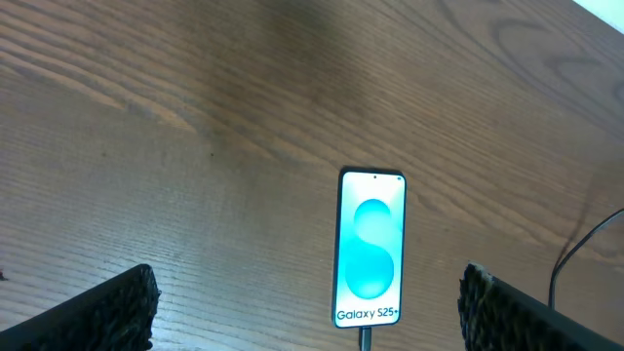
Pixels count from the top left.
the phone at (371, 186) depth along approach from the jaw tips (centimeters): 21.5
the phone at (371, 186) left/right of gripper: right
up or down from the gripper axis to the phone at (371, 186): down
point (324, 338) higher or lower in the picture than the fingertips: lower
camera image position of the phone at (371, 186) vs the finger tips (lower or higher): higher
